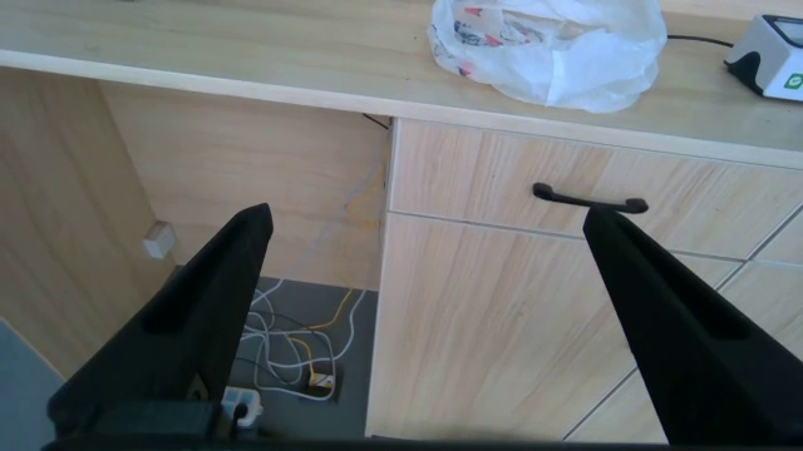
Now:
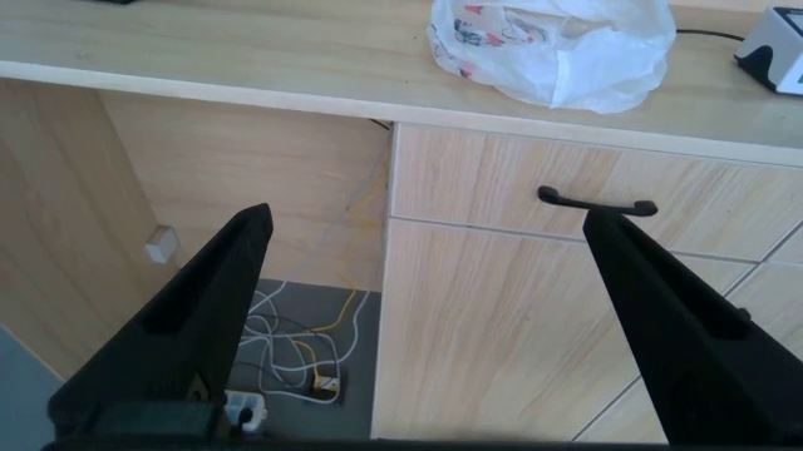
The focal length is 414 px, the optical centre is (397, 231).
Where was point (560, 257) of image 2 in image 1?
[553, 253]
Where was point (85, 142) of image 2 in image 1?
[86, 136]
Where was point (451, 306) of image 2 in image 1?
[446, 301]
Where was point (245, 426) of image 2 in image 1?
[240, 422]
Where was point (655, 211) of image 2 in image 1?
[646, 208]
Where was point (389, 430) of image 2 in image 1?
[383, 428]
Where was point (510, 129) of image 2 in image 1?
[506, 126]
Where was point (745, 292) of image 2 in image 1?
[733, 290]
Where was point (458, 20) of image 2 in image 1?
[458, 22]
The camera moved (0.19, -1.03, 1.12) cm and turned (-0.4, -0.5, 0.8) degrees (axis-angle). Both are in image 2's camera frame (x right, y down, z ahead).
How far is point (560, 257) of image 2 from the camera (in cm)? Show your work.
Same point in image 1: (553, 253)
Lens distortion: small
With the camera's turn undone = (553, 253) rotated by (0.4, 0.5, -0.8) degrees = (557, 248)
Disparity in y = 248 - 257 = -9 px, too small to triangulate
Depth ≈ 49.9 cm
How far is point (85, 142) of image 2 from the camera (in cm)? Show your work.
Same point in image 1: (86, 136)
Lens distortion: small
With the camera's turn undone = (86, 136) rotated by (0.4, 0.5, -0.8) degrees = (90, 138)
Disparity in x = 90 - 85 = 5 px, too small to triangulate
Depth ≈ 89.9 cm
